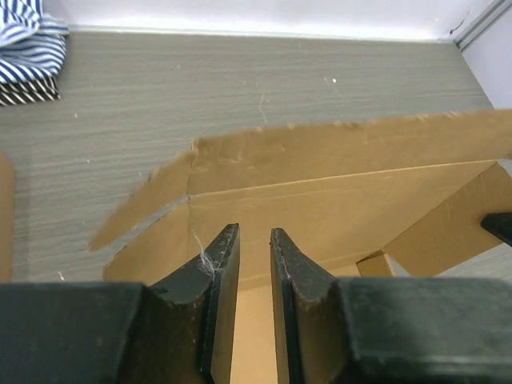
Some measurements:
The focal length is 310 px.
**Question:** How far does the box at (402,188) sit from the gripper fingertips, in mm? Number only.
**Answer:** 146

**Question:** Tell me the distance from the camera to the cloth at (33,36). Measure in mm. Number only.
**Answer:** 397

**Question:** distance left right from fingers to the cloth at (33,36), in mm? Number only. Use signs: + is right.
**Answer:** -285

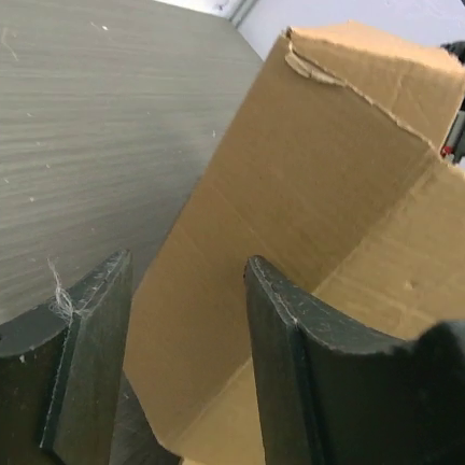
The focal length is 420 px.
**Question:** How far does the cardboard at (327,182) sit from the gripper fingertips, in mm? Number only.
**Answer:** 54

